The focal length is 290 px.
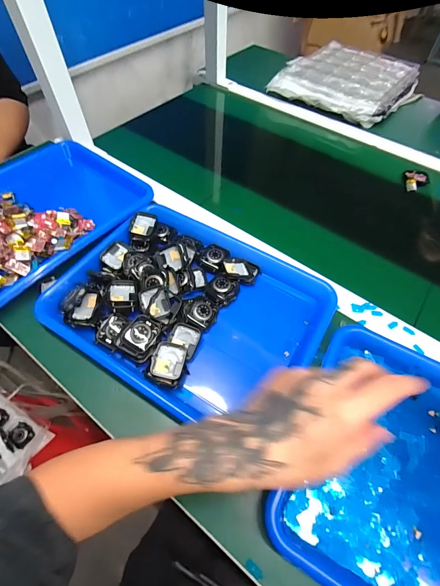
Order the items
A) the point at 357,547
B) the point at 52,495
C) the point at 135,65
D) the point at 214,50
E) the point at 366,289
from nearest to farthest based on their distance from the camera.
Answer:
the point at 52,495 < the point at 357,547 < the point at 366,289 < the point at 214,50 < the point at 135,65

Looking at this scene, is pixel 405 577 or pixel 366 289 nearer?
pixel 405 577

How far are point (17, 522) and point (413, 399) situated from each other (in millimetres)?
403

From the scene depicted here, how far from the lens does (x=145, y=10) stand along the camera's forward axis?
3.556ft

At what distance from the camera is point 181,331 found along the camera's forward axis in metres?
0.372

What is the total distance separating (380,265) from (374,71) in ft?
1.894

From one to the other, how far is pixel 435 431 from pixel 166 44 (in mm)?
1584

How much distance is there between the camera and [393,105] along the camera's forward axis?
2.218 ft

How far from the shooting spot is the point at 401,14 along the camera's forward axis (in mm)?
1425

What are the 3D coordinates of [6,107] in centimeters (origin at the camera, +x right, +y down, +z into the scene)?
(-50.3, -43.7, 68.7)

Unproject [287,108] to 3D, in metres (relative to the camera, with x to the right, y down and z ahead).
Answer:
(0.169, -0.463, 0.734)

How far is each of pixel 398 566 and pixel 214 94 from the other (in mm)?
956

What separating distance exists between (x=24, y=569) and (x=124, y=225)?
38.1cm

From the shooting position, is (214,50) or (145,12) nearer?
(214,50)

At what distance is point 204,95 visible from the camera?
78.4 cm

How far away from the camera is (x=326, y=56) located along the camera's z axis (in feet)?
2.555

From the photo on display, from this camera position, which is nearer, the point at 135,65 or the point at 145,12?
the point at 145,12

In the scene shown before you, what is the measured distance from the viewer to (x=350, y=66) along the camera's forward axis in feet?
2.396

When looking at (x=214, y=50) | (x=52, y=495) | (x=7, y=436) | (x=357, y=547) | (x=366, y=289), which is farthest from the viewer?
(x=214, y=50)

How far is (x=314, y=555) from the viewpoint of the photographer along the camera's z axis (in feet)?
0.865

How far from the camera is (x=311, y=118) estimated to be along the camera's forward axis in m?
0.717

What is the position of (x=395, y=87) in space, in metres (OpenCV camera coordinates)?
(0.414, -0.485, 0.687)

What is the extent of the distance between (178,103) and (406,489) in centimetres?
86.1
